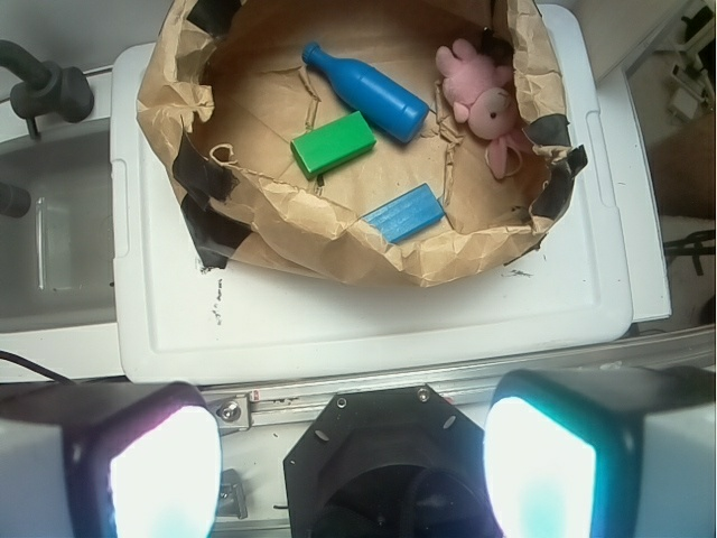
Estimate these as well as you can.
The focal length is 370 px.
Estimate the camera's range to the spot at pixel (387,158).
(a) 199 millimetres
(b) 307 millimetres
b
how far away is the spot at pixel (418,296) from the camera in this shot
(a) 194 millimetres
(b) 310 millimetres
b
Let me know the depth of the spot at pixel (402,166).
(a) 149 millimetres
(b) 306 millimetres
b
depth from camera for the spot at pixel (471,287)
(a) 146 millimetres
(b) 311 millimetres
(c) 213 millimetres
(d) 454 millimetres
b
Say whether the spot at pixel (425,138) is located less than 200 millimetres from the camera that shot this.
(a) No
(b) Yes
a
